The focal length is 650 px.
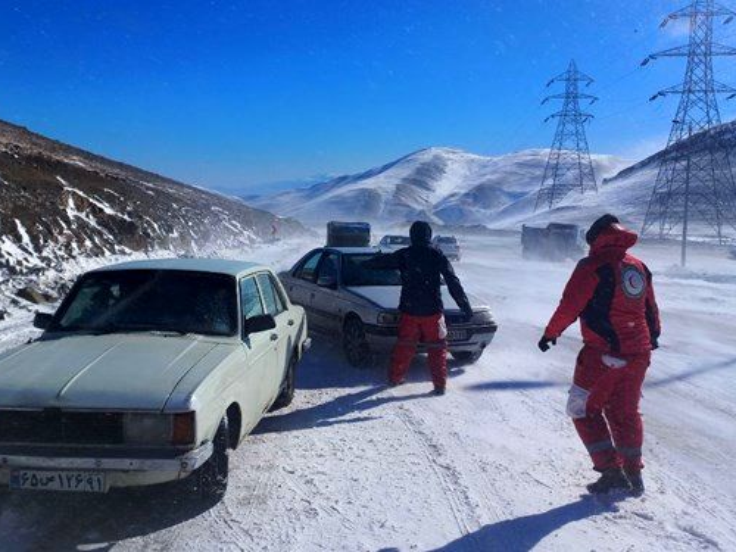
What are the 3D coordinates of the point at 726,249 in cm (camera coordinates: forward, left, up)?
(4483, -2411, 178)

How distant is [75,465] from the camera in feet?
11.4

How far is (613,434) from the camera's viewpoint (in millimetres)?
4607

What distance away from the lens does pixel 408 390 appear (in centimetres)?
717

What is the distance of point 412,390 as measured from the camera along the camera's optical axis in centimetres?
718

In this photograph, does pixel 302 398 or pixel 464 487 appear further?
pixel 302 398

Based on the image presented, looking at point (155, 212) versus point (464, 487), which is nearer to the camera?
point (464, 487)

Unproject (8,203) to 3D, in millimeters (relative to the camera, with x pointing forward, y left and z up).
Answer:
(16812, 9475, 1896)

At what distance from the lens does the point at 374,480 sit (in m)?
4.63

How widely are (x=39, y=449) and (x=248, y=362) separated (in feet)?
4.85

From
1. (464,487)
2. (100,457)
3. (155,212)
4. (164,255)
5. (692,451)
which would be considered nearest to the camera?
(100,457)

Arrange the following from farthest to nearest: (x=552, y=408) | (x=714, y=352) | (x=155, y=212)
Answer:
(x=155, y=212) > (x=714, y=352) > (x=552, y=408)

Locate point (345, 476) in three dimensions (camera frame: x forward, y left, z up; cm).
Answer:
(469, 17, -144)

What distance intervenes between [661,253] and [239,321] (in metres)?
41.4

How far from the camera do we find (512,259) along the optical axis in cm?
3454

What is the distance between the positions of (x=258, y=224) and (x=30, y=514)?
5181 centimetres

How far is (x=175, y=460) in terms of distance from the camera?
351cm

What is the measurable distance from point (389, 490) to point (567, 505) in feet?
3.84

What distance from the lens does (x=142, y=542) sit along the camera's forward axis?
359 cm

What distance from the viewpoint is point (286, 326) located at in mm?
6101

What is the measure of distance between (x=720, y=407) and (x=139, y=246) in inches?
765

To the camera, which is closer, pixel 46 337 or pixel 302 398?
pixel 46 337

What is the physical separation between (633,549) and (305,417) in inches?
123
